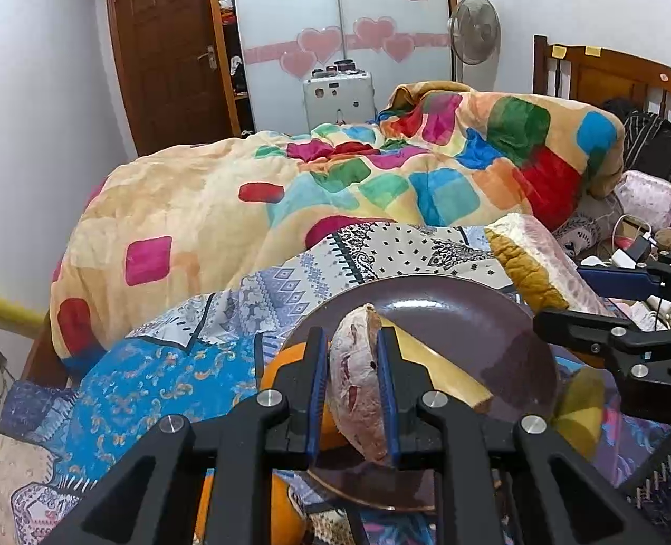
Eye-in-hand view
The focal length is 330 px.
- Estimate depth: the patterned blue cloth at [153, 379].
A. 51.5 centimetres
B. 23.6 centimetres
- B
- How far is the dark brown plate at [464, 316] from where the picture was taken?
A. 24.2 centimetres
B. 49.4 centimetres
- A
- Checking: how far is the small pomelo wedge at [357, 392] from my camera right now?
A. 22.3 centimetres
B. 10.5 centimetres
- B
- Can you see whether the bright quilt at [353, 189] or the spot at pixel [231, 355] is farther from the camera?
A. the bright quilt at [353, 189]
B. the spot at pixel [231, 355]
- A
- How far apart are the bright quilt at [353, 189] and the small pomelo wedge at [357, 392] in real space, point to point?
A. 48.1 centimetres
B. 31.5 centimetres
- A
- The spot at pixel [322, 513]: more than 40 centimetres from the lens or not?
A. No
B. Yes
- A
